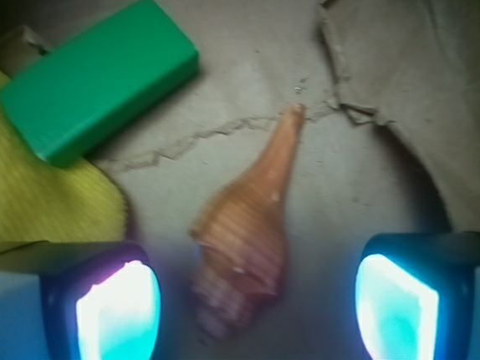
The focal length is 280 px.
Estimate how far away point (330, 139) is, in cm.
10.9
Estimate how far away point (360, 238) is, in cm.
10.6
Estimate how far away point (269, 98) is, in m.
0.108
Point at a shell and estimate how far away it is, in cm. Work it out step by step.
Location: (238, 234)
Edges: (199, 214), (282, 225)
Apparent span = √((282 - 199)² + (225 - 214)²) = 84 px
True span ≈ 2.6 cm
Distance from the camera = focal length · true span / apparent span = 280 · 2.6 / 84 = 8.7 cm
